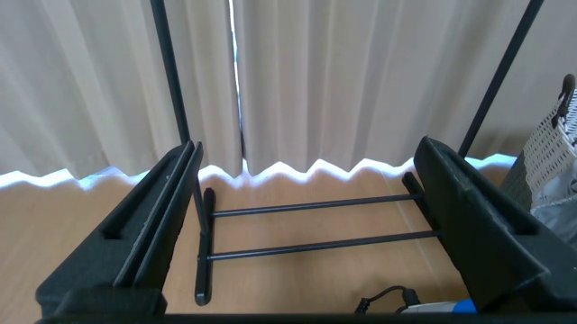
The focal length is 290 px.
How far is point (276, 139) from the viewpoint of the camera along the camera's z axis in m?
1.045

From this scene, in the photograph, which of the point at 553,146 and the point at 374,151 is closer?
the point at 553,146

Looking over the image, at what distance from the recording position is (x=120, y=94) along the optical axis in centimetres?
88.9

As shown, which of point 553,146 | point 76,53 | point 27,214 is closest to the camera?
point 553,146

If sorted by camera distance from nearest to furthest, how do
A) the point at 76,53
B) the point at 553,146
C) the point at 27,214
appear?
the point at 553,146
the point at 76,53
the point at 27,214

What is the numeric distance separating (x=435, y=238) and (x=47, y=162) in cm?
134.1

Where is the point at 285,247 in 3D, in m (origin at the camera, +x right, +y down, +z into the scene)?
(0.006, 0.258, 0.876)

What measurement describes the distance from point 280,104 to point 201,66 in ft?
0.875

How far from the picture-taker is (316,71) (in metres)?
0.874

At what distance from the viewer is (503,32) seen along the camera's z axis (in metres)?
0.816

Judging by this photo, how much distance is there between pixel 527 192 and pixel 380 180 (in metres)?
0.494

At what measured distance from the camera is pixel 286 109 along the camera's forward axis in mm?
956

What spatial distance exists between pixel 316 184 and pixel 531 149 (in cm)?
63.0

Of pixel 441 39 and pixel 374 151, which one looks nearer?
pixel 441 39

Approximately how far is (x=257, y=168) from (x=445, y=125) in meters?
0.680

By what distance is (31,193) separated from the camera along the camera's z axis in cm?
103.7

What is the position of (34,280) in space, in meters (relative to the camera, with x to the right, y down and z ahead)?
(-0.679, 0.330, 0.799)

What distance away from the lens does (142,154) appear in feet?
3.435

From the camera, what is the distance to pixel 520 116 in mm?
1021

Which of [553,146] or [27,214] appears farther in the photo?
[27,214]

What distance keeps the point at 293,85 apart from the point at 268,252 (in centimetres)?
50.5

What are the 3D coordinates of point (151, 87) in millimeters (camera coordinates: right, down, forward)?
(-387, -215, 860)

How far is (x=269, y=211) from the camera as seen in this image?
98.2 centimetres
